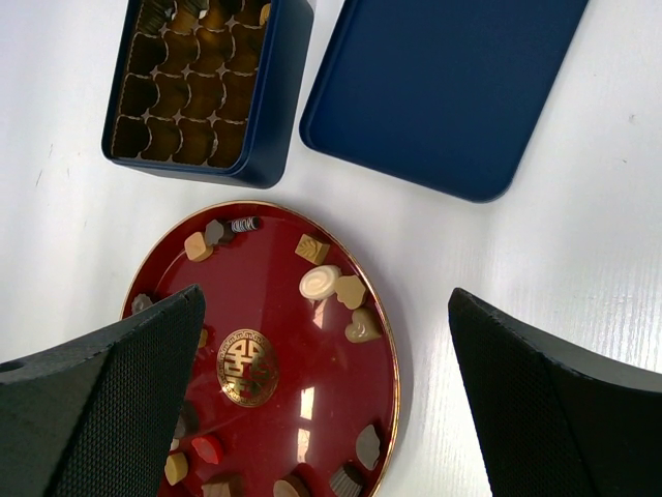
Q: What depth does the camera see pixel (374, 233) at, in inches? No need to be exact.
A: roughly 13 inches
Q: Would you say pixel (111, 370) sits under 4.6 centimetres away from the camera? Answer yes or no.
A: no
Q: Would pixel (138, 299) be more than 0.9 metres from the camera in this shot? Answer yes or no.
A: no
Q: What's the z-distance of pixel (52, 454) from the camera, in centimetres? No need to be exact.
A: roughly 7 centimetres
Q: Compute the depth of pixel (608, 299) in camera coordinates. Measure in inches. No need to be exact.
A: roughly 10 inches
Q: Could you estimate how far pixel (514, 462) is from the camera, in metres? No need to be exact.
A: roughly 0.10 metres
